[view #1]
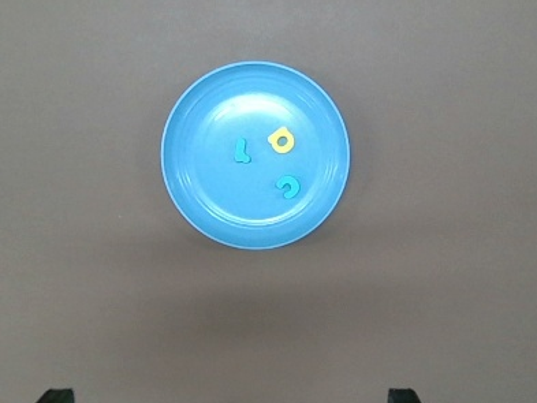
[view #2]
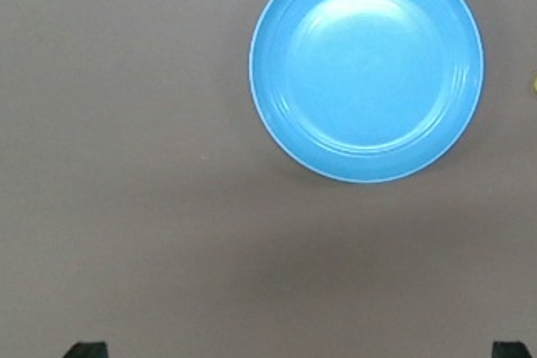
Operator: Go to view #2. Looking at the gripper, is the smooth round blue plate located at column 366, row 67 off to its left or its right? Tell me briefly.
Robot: Right, no doubt.
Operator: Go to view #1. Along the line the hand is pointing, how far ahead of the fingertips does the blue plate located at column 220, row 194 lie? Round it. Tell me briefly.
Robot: Roughly 42cm ahead of the tips.
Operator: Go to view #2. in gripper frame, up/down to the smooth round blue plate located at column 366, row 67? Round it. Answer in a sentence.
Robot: Moving 6cm up aligns it.
